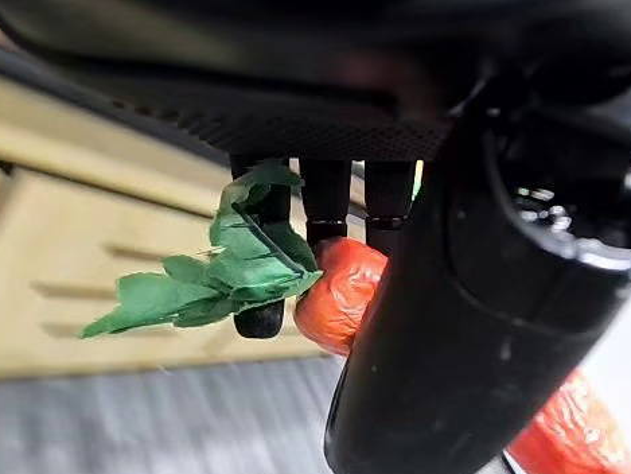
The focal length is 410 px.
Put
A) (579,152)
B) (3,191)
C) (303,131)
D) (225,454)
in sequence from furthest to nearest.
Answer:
(225,454)
(3,191)
(303,131)
(579,152)

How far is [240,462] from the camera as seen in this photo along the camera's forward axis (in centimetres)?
87.1

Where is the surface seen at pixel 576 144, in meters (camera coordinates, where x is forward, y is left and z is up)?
(0.051, -0.034, 0.012)

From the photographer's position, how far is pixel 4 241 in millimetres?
480

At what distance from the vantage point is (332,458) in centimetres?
8.3

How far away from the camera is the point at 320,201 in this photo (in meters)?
0.15

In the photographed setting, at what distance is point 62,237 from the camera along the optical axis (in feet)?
1.66

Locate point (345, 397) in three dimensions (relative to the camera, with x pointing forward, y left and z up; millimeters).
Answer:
(79, -6, -32)

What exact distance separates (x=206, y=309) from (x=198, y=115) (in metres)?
0.07

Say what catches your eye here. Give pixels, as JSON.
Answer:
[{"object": "carrot", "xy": [346, 300]}]

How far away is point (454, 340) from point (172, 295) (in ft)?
0.28

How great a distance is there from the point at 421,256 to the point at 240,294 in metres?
0.07

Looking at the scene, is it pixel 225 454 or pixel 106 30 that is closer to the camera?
pixel 106 30

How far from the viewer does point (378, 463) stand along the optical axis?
0.07 meters

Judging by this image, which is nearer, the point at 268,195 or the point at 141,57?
the point at 141,57

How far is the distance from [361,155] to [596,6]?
0.06 m

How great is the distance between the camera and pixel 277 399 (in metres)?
1.06

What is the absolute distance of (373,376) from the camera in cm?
7.1
